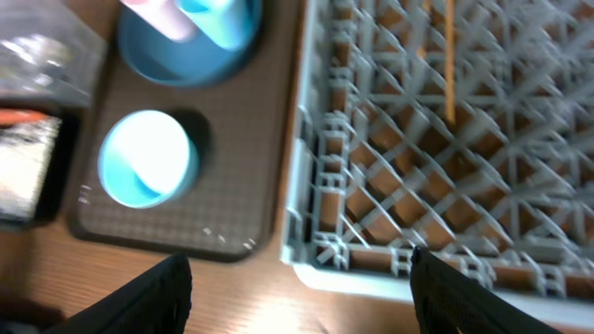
The estimated depth of point (32,316) from the camera is 16.0 in.
Of the two, point (163,300) and point (20,311), the one nearest the camera is point (163,300).
The camera sees point (65,108) at a depth of 17.1 in.
Point (35,203) is at a depth of 15.8 in.
In camera coordinates, point (72,224) has a depth of 16.3 in.
